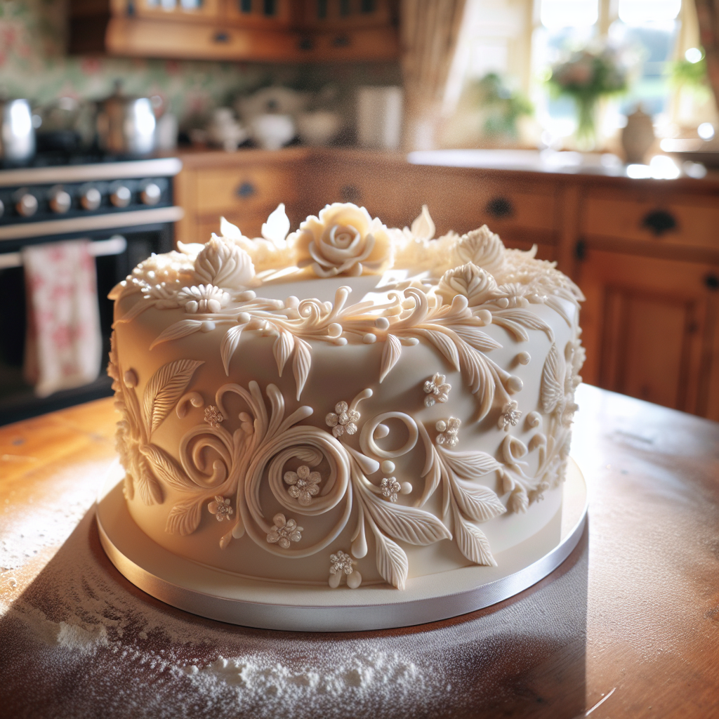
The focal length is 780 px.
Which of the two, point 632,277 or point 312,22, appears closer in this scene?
point 632,277

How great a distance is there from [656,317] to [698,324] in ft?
0.44

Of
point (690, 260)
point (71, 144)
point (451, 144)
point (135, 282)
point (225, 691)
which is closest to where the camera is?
point (225, 691)

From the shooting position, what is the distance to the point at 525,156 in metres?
3.37

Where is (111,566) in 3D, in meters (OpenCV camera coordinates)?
(-0.30, 0.25, 0.93)

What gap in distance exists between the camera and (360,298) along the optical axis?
93cm

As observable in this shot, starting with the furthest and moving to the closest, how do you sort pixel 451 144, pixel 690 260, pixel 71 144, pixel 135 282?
pixel 451 144 > pixel 71 144 > pixel 690 260 > pixel 135 282

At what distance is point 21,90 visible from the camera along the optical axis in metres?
2.97

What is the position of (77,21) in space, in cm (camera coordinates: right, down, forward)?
(-110, -132, 303)

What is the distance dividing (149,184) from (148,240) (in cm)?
21

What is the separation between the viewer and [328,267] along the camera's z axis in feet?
3.27

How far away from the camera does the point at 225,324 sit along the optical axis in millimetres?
856

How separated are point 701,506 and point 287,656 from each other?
647 mm

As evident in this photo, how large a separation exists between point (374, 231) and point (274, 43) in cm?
285

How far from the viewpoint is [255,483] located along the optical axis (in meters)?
0.82

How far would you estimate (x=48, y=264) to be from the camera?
8.14ft

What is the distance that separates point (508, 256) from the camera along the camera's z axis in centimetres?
113

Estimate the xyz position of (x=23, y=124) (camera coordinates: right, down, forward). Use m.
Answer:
(-1.08, -0.76, 2.50)

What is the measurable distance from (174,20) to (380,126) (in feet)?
3.10

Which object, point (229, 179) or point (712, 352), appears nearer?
point (712, 352)

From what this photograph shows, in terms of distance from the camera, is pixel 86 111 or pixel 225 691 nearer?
pixel 225 691

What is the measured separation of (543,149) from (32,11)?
211 centimetres

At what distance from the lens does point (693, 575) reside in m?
0.92
